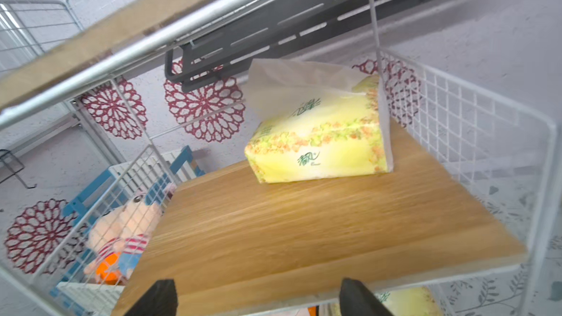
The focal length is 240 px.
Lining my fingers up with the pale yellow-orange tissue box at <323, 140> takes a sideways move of 5.3 cm right.
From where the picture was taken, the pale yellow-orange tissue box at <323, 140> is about 20.0 cm away.
